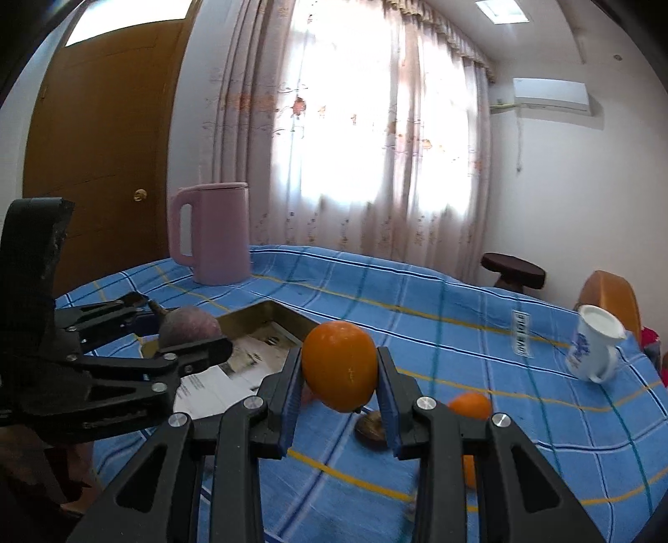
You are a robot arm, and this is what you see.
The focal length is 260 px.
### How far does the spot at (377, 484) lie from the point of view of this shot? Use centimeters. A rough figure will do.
16 cm

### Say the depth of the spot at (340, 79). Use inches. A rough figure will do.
41 in

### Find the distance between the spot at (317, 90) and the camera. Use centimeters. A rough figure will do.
100 cm

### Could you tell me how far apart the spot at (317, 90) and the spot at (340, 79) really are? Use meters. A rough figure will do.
0.17 m

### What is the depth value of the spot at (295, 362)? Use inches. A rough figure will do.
4 in

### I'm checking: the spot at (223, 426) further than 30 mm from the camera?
yes

